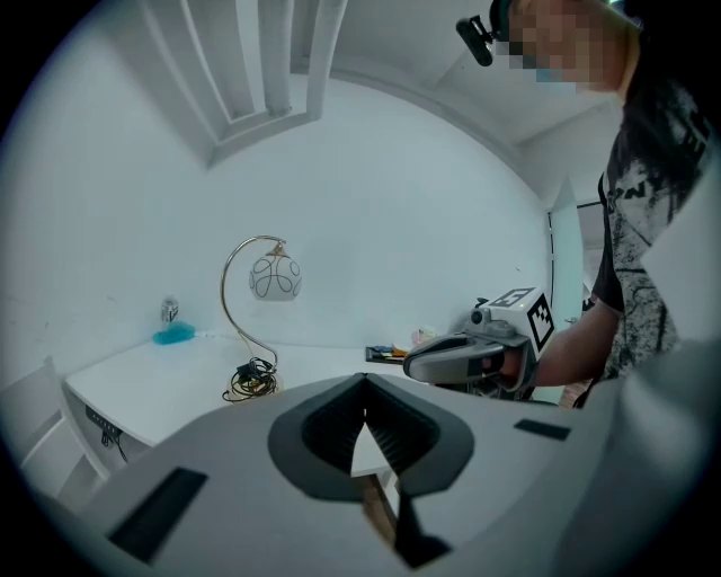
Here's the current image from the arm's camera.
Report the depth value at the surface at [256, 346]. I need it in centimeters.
Around 64.6 cm
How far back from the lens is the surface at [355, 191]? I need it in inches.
Around 31.3 in
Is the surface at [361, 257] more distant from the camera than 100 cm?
Nope
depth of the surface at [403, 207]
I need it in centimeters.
Around 86.8 cm
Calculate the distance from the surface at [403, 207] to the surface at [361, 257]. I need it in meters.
Around 0.379 m
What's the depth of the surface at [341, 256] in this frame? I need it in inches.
Around 31.1 in
